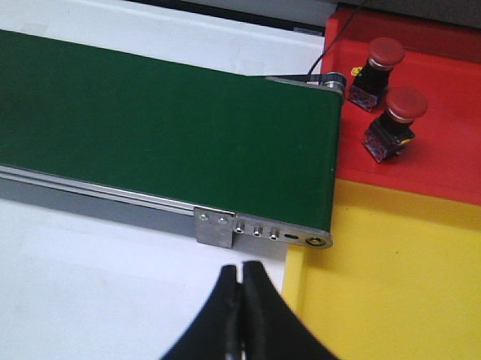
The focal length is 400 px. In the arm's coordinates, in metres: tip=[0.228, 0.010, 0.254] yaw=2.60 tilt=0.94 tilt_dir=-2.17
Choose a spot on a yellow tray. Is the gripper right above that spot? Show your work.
Yellow tray: at (387, 293)
Going straight down, the gripper lands: below the image
Gap right in the image ≈ 0.142 m
Gap up in the image ≈ 0.078 m
Image right, in the arm's axes = (cos(yaw), sin(yaw)) = (cos(2.60), sin(2.60)) = (-0.857, 0.516)
Image up, in the arm's axes = (-sin(yaw), cos(yaw)) = (-0.516, -0.857)
Move = gap right × image right + gap up × image up = 0.142 × (-0.857, 0.516) + 0.078 × (-0.516, -0.857) = (-0.162, 0.006) m
Target = tip + move = (0.228, 0.010) + (-0.162, 0.006) = (0.066, 0.016) m
Length of the move = √((-0.162)² + 0.006²) = 0.162 m
Lined up (within 0.02 m)? 0.162 ≥ 0.02, so no
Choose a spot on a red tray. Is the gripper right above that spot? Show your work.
Red tray: at (461, 146)
Going straight down, the gripper lands: below the image
Gap right in the image ≈ 0.259 m
Gap up in the image ≈ 0.242 m
Image right, in the arm's axes = (cos(yaw), sin(yaw)) = (cos(2.60), sin(2.60)) = (-0.857, 0.516)
Image up, in the arm's axes = (-sin(yaw), cos(yaw)) = (-0.516, -0.857)
Move = gap right × image right + gap up × image up = 0.259 × (-0.857, 0.516) + 0.242 × (-0.516, -0.857) = (-0.347, -0.074) m
Target = tip + move = (0.228, 0.010) + (-0.347, -0.074) = (-0.119, -0.064) m
Length of the move = √((-0.347)² + (-0.074)²) = 0.355 m
Lined up (within 0.02 m)? 0.355 ≥ 0.02, so no
